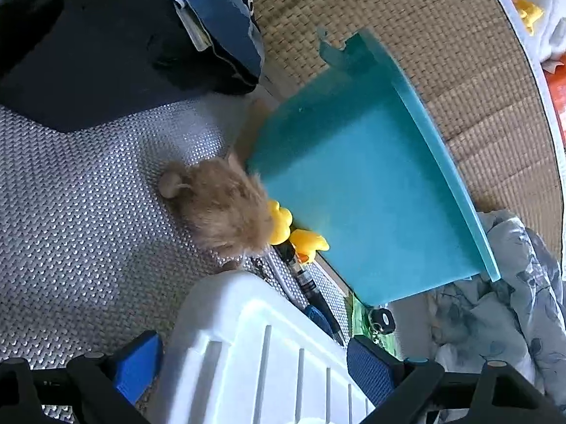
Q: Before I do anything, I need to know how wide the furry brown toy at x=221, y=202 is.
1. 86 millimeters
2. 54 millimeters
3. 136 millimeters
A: 2
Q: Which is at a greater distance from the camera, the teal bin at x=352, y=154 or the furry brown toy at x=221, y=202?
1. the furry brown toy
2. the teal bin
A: 2
